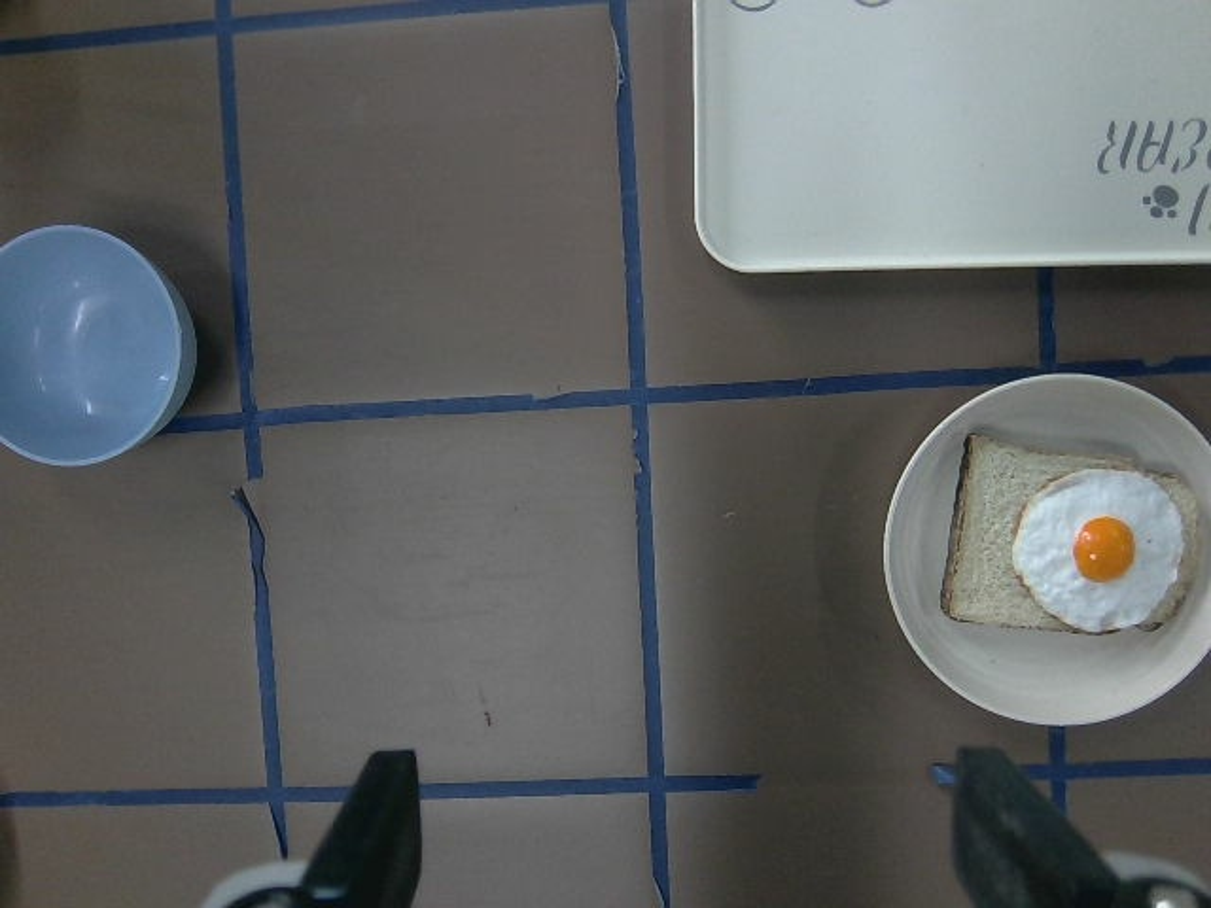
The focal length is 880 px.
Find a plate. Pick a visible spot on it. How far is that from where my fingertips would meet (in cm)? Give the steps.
Where the fingertips would meet: pixel (678, 771), depth: about 16.0 cm
Plate: pixel (1032, 676), depth: about 51.3 cm
Ahead = object depth - fingertip depth = 51.3 - 16.0 = 35.3 cm
Right of the fingertips: about 23.4 cm
Down from the fingertips: about 7.3 cm
Straight-line distance = sqrt(ahead^2 + right^2 + down^2) = sqrt(35.3^2 + 23.4^2 + 7.3^2) = 43.0 cm
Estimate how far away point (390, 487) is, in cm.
54.0
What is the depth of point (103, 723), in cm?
55.8
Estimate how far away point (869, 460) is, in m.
0.522
